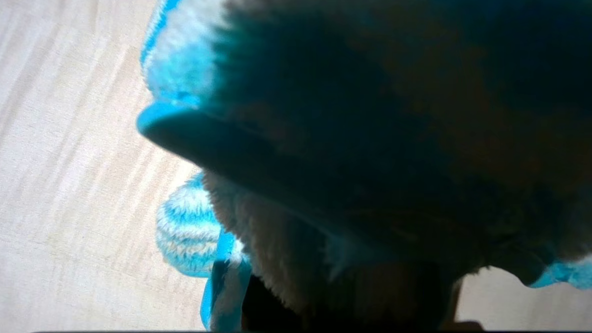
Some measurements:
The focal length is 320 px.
**How far is pixel column 510, row 293 from me, looking through this camera? Give it in m.**
About 0.190 m.

**How far is pixel column 169, row 175 from me, looking through this camera? Give it in m.**
About 0.209 m.

**How far is pixel column 133, row 240 from me, looking through this camera? Give it in m.**
About 0.209 m.

